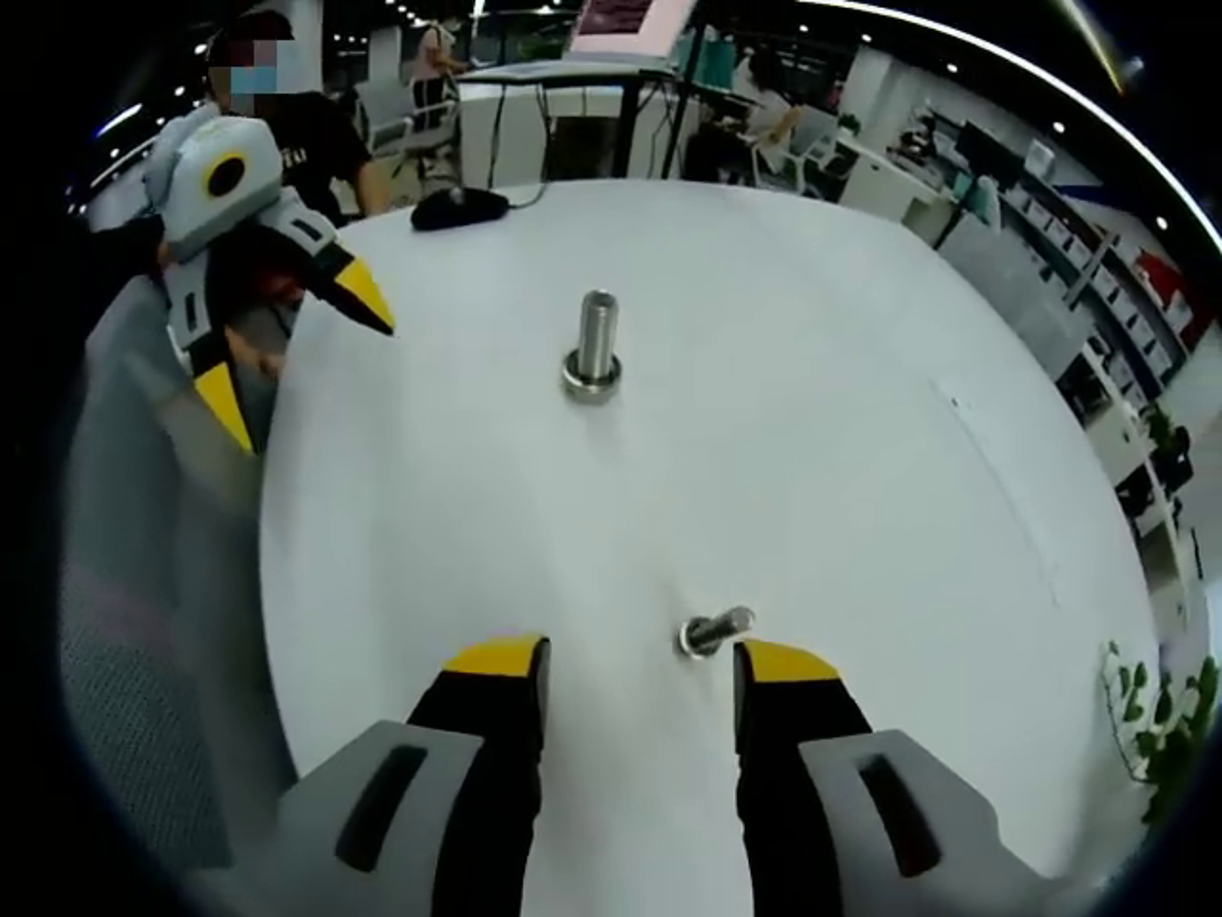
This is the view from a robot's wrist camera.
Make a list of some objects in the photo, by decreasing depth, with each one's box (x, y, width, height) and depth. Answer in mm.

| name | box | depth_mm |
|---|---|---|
| black computer mouse | [411, 187, 99, 44] | 346 |
| silver metal bolt | [561, 290, 61, 115] | 230 |
| silver metal bolt | [678, 606, 76, 51] | 161 |

